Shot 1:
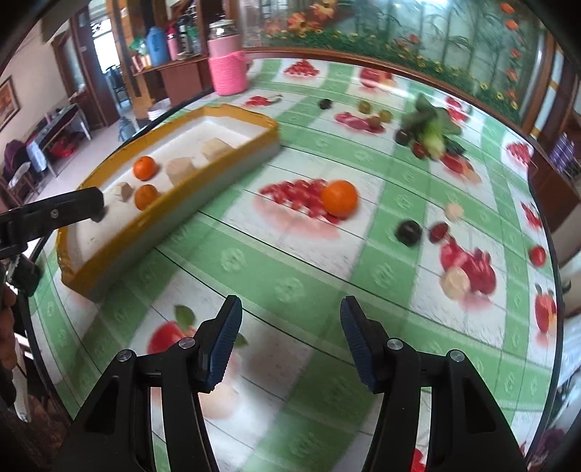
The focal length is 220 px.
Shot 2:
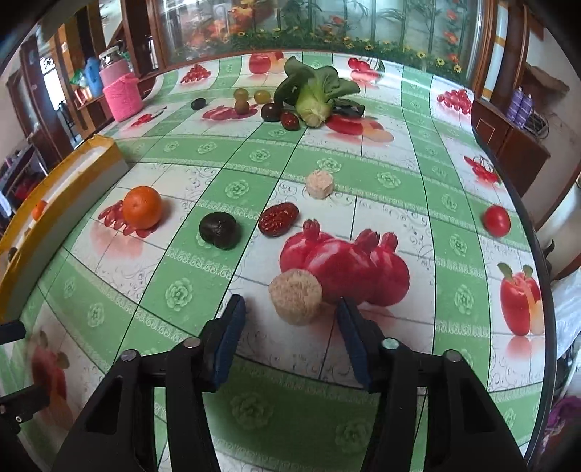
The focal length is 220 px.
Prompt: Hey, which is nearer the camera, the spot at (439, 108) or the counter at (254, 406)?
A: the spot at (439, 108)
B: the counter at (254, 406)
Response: B

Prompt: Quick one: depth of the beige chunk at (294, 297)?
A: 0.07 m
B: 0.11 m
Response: B

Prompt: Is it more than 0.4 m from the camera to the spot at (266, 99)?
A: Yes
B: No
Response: B

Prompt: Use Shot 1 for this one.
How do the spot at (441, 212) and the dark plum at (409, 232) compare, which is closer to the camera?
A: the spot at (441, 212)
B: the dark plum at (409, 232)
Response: B

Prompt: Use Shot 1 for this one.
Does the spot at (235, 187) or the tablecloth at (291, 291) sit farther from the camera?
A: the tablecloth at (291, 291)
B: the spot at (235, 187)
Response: B

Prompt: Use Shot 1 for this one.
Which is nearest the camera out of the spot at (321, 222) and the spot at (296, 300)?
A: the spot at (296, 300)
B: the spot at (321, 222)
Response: A

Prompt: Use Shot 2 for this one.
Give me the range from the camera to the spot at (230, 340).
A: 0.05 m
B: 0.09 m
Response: B

